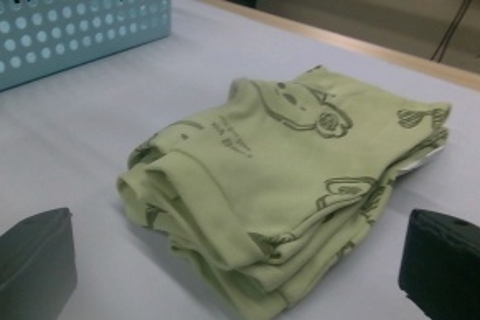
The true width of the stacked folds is 11.9 centimetres.
